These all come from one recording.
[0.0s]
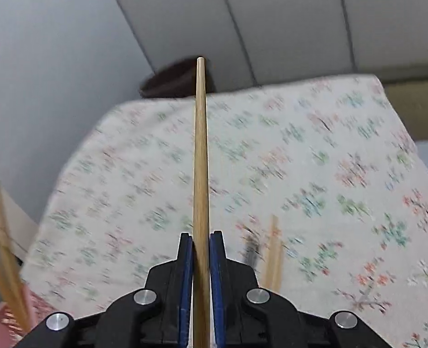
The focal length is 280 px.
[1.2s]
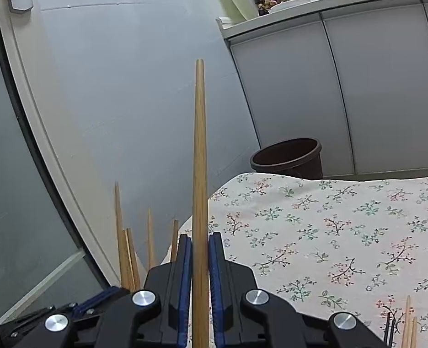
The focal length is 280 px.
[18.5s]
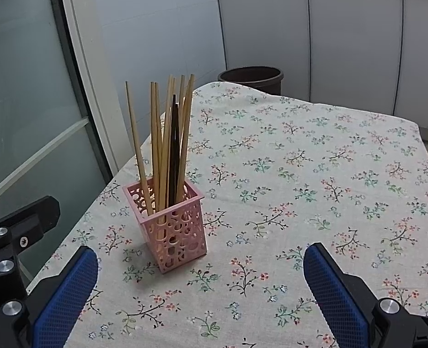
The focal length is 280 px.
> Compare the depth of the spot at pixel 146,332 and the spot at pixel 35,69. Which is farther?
spot at pixel 35,69
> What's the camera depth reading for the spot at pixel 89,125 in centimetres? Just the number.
47.9
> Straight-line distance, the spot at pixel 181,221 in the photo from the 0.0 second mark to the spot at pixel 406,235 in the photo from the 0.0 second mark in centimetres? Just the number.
28.0
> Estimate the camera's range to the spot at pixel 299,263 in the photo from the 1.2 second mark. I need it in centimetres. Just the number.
41.6
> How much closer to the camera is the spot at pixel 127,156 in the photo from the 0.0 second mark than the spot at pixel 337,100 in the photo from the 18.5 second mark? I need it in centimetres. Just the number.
61.0
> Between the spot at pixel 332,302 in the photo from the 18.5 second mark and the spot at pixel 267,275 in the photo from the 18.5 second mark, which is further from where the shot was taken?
spot at pixel 267,275 in the photo from the 18.5 second mark
